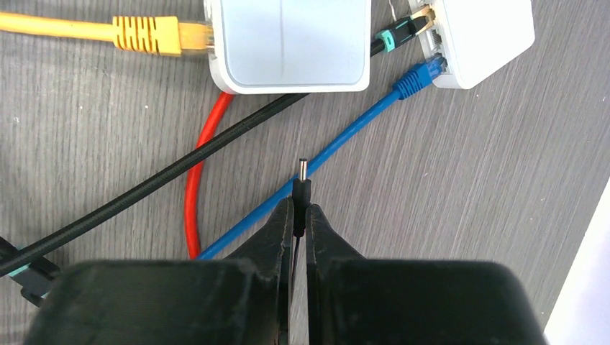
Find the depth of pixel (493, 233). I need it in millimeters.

about 282mm

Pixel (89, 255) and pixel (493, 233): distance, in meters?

about 0.308m

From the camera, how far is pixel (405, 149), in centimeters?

about 21.5cm

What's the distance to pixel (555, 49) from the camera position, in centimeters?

about 24.8cm

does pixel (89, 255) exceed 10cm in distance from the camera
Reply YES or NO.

YES

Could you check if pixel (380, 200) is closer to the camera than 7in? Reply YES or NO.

NO

